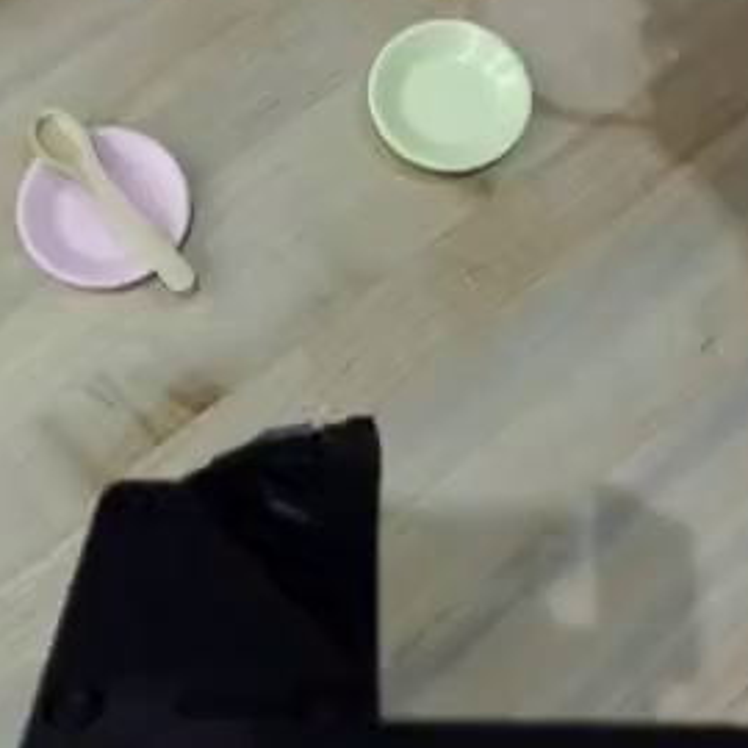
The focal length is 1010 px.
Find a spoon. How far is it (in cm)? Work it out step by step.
Position in the image: (62, 142)
Endpoints: (37, 117), (196, 287)
Apparent span = √((196 - 37)² + (287 - 117)²) = 233 px
Actual span ≈ 11.3 cm
Distance = focal length · actual span / apparent span = 1010 · 11.3 / 233 = 49.0 cm
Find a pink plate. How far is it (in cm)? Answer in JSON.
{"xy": [67, 242], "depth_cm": 47.0}
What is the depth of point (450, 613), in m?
0.447
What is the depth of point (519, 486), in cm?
46.0
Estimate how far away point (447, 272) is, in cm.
48.0
